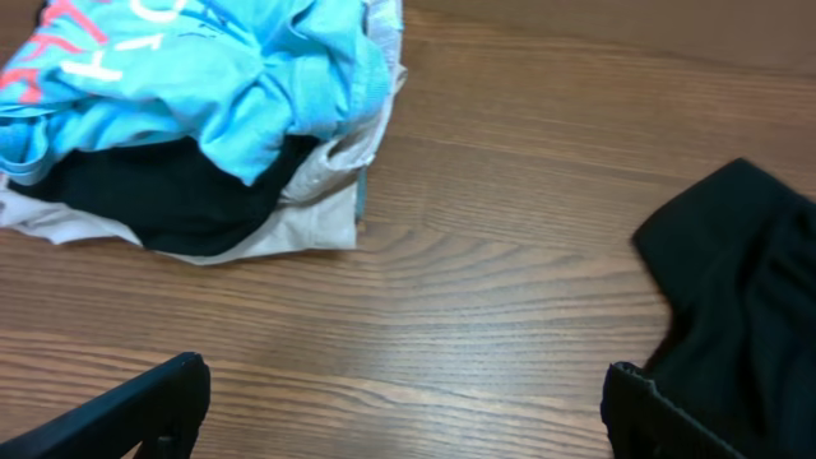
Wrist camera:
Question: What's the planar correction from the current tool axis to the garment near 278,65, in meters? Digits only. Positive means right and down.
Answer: -0.08, -0.05

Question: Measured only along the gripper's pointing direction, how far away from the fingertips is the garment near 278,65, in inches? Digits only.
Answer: 7

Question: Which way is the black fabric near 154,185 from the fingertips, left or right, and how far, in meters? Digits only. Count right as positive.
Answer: -0.15

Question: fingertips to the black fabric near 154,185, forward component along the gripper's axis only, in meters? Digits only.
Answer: 0.17

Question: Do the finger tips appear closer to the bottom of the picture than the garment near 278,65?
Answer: yes

